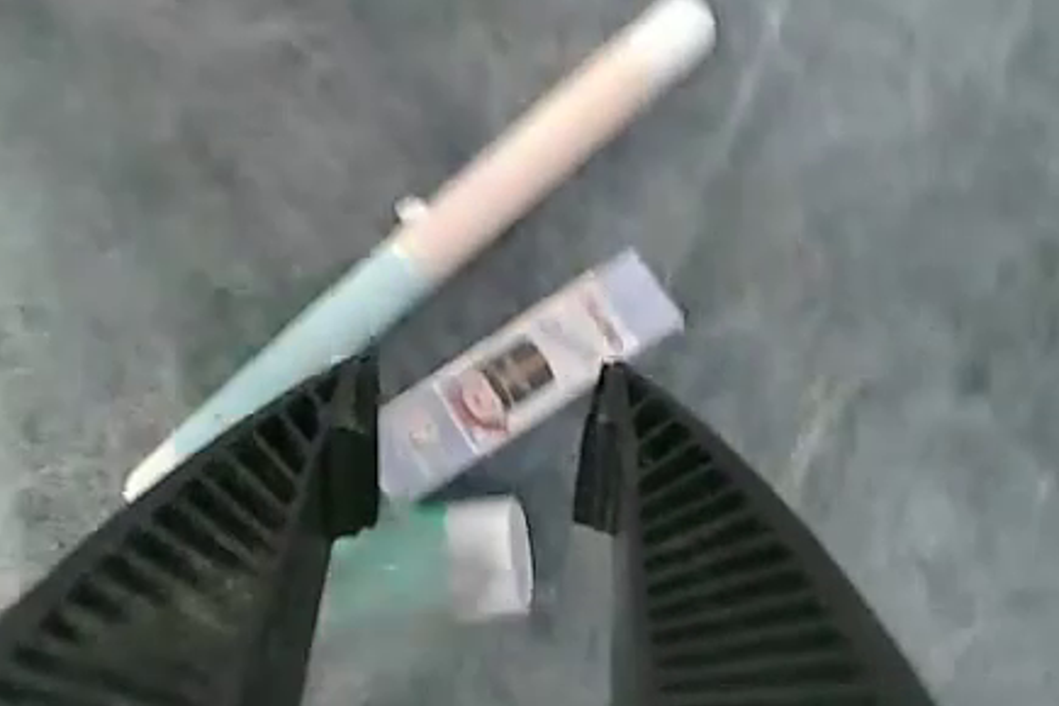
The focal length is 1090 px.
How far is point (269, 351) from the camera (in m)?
0.21
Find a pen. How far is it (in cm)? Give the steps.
Location: (495, 183)
Edge pixels: (124, 489), (709, 4)
Apparent span = √((709 - 124)² + (489 - 4)²) = 760 px
True span ≈ 14.7 cm
Distance = focal length · true span / apparent span = 1090 · 14.7 / 760 = 21.1 cm
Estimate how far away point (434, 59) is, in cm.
21.9
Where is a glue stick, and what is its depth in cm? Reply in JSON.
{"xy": [536, 366], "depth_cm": 19.3}
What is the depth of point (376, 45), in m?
0.22
